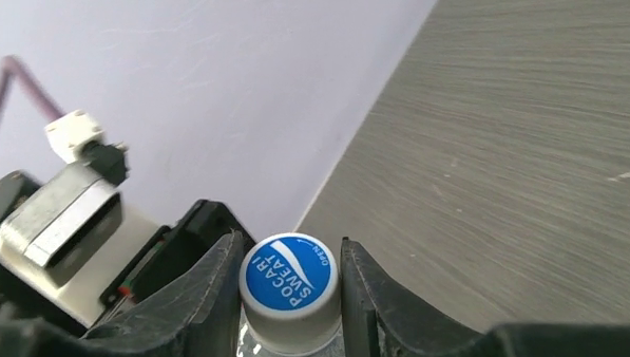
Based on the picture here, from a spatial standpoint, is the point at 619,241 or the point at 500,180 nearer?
the point at 619,241

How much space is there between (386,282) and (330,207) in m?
0.609

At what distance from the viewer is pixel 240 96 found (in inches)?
29.30

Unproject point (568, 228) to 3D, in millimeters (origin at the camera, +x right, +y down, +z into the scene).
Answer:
(215, 43, 390)

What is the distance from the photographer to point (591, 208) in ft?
1.260

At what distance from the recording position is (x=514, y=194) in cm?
45.1

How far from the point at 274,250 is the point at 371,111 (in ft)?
2.100

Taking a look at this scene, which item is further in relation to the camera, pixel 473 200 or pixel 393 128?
pixel 393 128

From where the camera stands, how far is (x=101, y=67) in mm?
660

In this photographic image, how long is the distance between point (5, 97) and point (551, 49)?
2.299ft

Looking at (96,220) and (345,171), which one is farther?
(345,171)

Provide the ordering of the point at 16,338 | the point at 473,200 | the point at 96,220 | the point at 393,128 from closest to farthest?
1. the point at 16,338
2. the point at 96,220
3. the point at 473,200
4. the point at 393,128

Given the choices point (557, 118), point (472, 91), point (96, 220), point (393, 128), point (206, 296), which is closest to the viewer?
point (206, 296)

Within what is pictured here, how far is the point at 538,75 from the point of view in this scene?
1.645ft

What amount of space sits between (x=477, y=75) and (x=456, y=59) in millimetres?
62

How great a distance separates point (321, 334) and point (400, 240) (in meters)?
0.430

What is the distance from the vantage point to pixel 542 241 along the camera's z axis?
0.403m

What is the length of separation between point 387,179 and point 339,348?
0.496 m

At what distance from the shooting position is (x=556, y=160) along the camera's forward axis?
433mm

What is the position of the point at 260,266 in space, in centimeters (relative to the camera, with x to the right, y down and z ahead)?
(-1.6, 2.6, 13.2)

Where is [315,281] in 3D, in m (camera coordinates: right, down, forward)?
(0.000, 0.029, 0.129)

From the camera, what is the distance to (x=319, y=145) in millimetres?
817

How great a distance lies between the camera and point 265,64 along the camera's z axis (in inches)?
29.38
